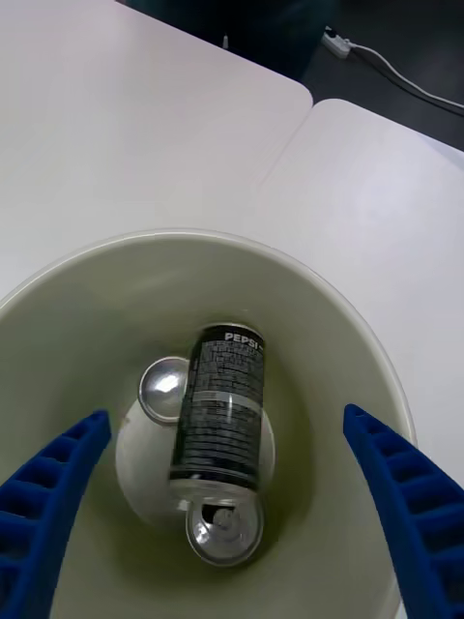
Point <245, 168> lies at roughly 0.489 meters from the camera.
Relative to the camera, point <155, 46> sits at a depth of 0.556 meters.
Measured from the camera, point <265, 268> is 0.201 meters away.
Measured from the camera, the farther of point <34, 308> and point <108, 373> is point <108, 373>.
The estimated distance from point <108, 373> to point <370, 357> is 0.197 meters.
